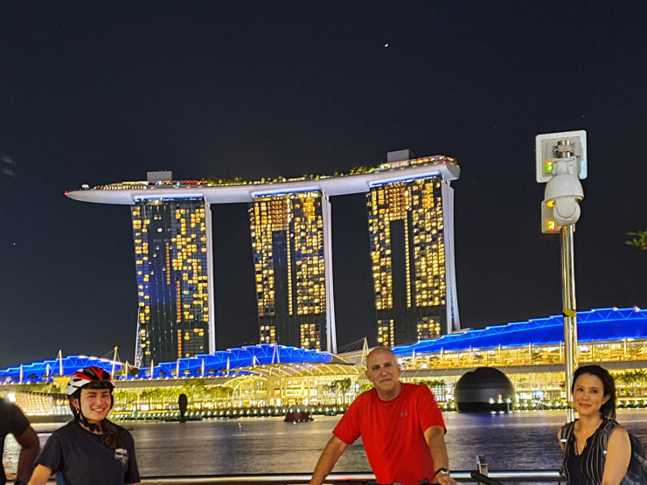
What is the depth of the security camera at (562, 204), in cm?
511.7
